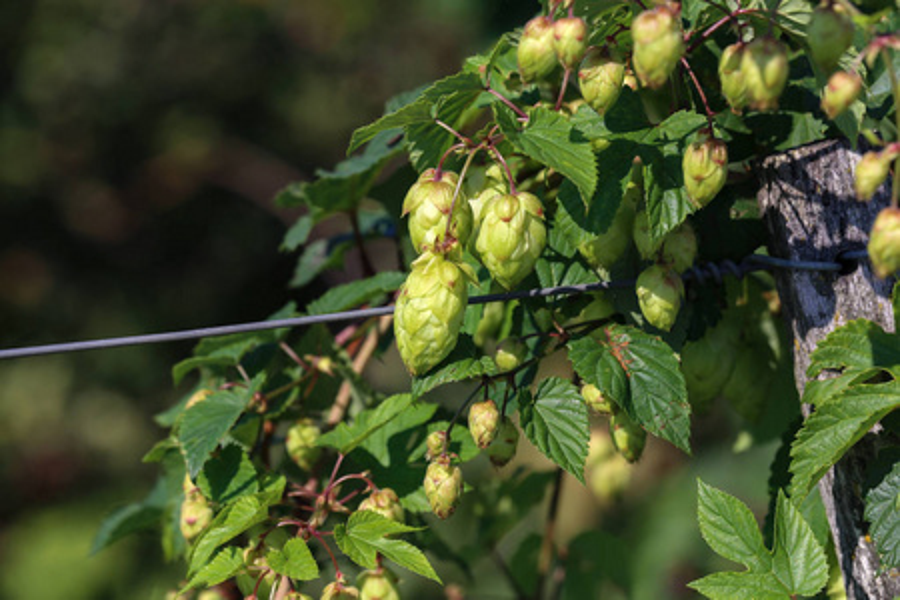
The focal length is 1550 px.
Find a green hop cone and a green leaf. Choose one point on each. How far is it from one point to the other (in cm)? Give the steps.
Green hop cone: pixel (431, 311), depth ≈ 50.9 cm
Green leaf: pixel (639, 379), depth ≈ 54.9 cm
Offset in the image plane ≈ 7.7 cm
Depth offset = 54.9 − 50.9 = 4.0 cm
Total distance = √(offset in the image plane² + depth offset²) = √(7.7² + 4.0²) = 8.7 cm
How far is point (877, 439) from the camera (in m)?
0.53
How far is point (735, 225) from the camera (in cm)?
58.1
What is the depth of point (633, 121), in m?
0.54
